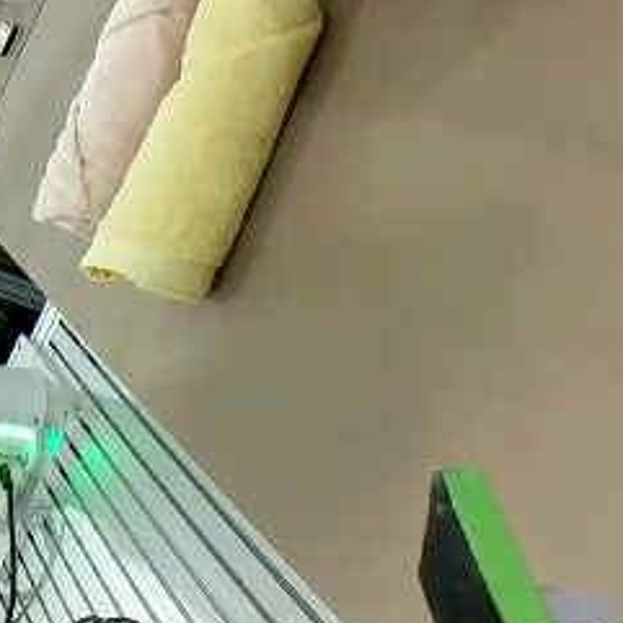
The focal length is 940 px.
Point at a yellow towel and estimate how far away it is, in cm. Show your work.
Position in the image: (169, 226)
Endpoints: (159, 113), (264, 161)
Span in pixels = sqrt((264 - 159)^2 + (161 - 113)^2) = 115 px
Physical span: about 7.2 cm
Distance = focal length * physical span / span in pixels = 940 * 7.2 / 115 = 58.9 cm
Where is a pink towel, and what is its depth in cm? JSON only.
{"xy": [130, 78], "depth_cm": 69.8}
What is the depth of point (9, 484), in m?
1.027
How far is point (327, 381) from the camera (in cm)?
47.4
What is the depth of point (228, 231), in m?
0.576
